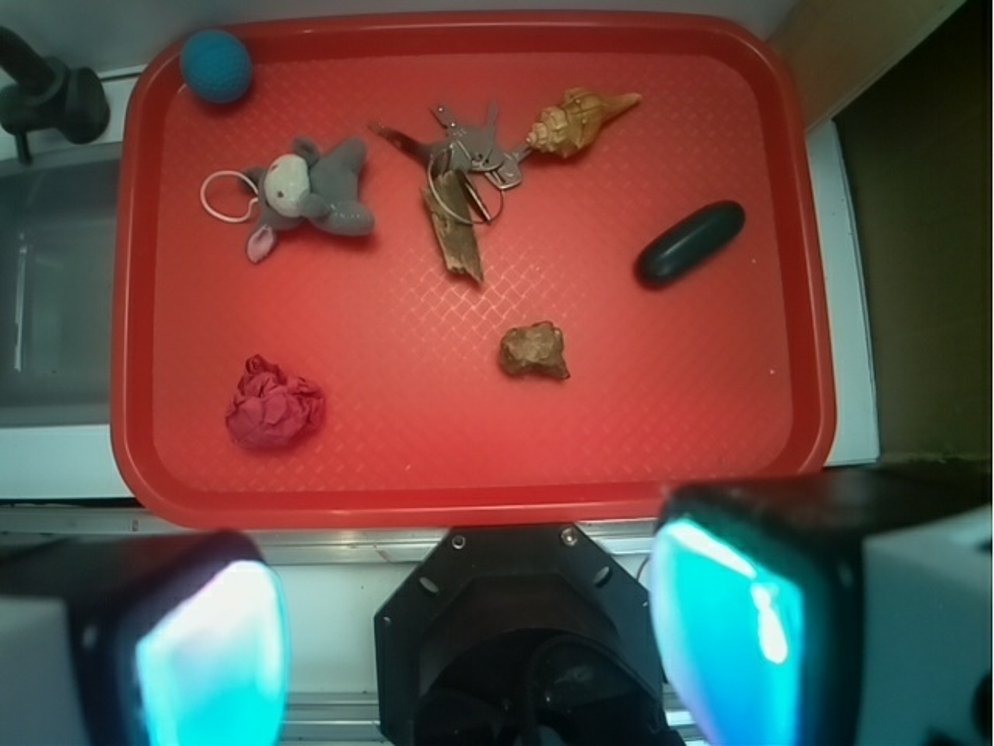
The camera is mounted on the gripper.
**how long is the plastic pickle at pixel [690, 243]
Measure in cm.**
7.8 centimetres

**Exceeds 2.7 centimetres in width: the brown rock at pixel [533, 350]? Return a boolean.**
true

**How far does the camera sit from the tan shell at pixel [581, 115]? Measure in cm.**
31.1 centimetres

